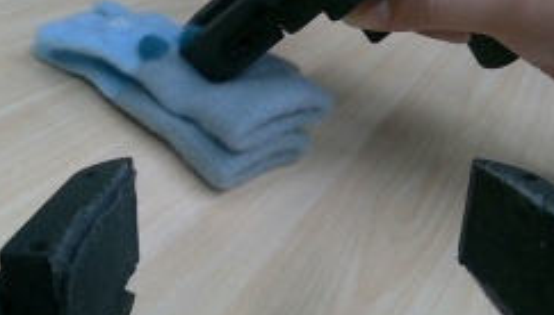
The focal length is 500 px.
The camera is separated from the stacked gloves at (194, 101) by 8 inches.
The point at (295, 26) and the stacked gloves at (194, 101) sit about 2 inches from each other.
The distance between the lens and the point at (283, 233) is 8 inches.
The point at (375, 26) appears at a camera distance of 8 inches.
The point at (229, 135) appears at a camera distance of 8 inches.
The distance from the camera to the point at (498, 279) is 4 inches.
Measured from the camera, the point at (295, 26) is 7 inches away.
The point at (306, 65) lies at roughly 12 inches from the camera.
